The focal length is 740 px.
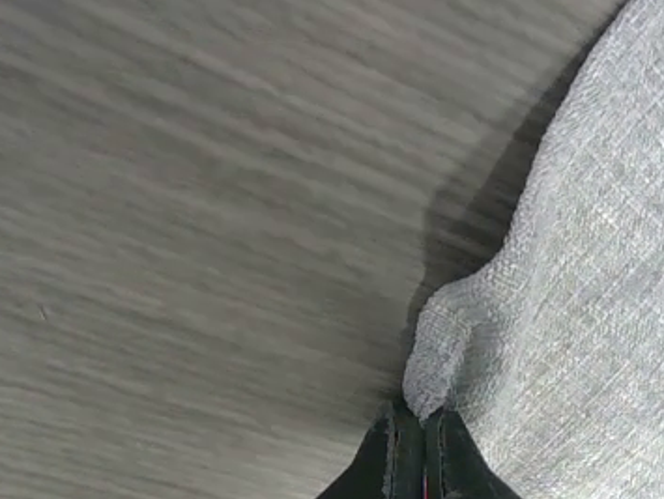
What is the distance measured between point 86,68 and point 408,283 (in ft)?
0.212

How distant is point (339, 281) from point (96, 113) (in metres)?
0.049

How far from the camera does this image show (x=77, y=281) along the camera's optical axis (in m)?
0.136

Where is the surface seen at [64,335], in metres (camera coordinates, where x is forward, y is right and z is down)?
(0.139, -0.048, 0.016)

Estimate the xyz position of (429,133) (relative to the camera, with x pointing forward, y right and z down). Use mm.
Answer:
(132, 17, -20)

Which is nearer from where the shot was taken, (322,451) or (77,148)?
(77,148)

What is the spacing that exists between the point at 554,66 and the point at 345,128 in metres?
0.039

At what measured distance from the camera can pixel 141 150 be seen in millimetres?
130

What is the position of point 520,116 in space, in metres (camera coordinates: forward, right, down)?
(0.132, 0.034, -0.024)

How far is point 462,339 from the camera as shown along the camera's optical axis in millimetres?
139

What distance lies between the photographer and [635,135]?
0.134 meters

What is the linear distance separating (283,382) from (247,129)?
0.159ft

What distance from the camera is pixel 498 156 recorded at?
0.134m

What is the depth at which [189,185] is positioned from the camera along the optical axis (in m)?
0.132

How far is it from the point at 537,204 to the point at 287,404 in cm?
6.2

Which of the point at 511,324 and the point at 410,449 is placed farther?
the point at 511,324

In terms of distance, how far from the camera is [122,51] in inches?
4.93

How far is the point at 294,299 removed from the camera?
140 mm

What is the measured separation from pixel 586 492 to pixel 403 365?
5.4 centimetres

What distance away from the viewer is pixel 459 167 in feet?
0.439
